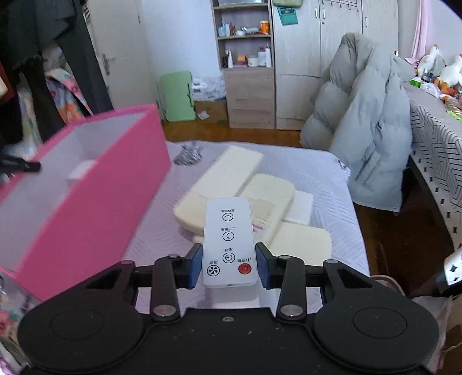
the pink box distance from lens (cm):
13.8
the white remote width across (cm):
3.3
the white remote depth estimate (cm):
13.4
